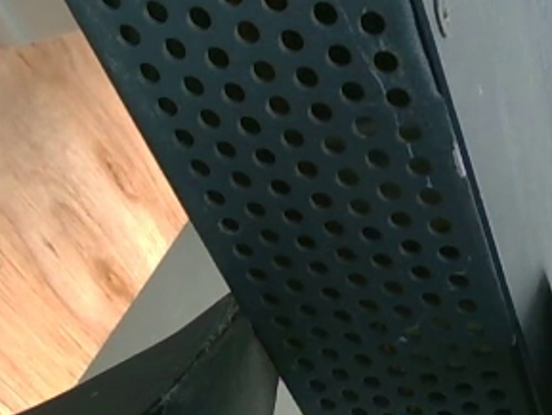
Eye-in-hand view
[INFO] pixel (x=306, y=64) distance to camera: 0.091m
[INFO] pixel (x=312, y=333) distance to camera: 0.121m
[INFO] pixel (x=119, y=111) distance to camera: 0.507m
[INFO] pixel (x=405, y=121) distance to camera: 0.091m
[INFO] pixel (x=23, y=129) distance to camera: 0.440m
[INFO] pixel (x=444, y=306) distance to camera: 0.109m
